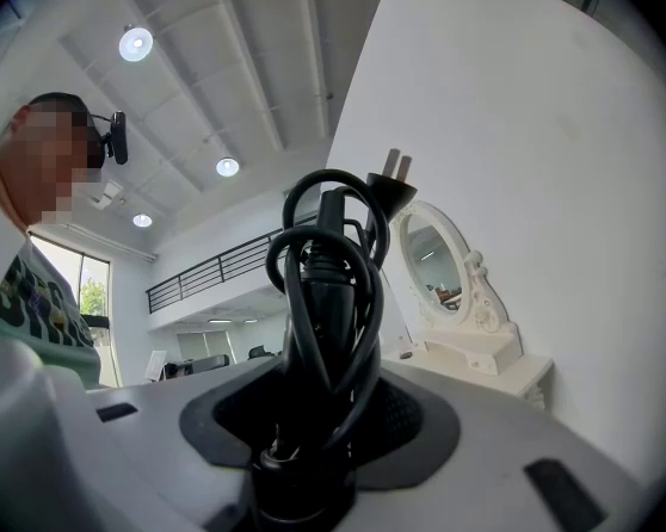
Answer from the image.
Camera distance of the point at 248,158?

4.54 metres, roughly.

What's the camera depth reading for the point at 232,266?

The point at 232,266 sits about 4.11 metres away.

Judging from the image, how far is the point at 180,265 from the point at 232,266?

Around 1.80 metres, point to point.

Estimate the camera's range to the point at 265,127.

Depth: 3.95 metres.

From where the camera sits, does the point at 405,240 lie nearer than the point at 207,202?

yes

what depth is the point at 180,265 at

Around 4.13 metres.

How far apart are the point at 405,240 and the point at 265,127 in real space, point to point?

5.06 metres or so.

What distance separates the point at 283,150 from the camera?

Depth: 4.89 metres.

